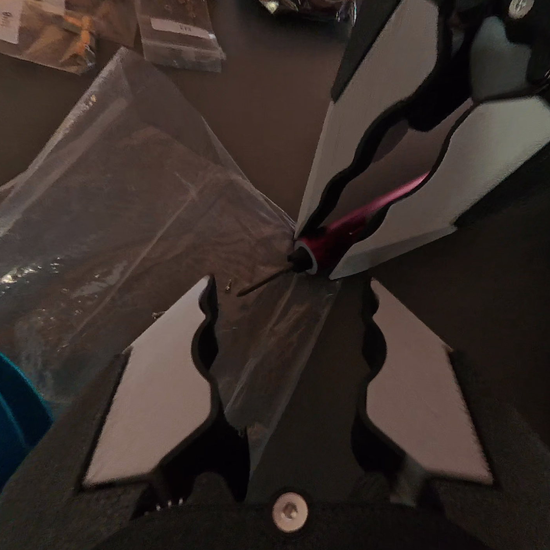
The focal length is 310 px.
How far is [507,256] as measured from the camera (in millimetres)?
203

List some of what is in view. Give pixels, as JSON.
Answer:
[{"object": "clear bag", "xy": [115, 210]}]

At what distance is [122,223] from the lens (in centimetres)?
15.6

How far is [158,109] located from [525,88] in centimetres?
16.4

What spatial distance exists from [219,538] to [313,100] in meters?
0.22

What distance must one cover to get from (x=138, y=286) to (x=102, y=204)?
0.04m

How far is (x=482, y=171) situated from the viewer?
10.7cm

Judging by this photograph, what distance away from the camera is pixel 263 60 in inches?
8.20

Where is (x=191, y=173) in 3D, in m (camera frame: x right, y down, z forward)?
(-0.042, -0.050, 0.172)

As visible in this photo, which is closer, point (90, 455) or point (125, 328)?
point (90, 455)

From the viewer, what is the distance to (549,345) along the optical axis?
18.7 centimetres

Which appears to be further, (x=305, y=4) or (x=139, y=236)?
(x=305, y=4)

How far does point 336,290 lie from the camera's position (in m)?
0.17

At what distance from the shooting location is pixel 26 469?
6.0 centimetres

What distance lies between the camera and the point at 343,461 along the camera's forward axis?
14.0 cm

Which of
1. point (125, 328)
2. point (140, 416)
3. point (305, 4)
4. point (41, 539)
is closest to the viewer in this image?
point (41, 539)

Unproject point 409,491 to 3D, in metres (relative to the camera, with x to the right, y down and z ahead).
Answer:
(0.028, 0.046, 0.060)
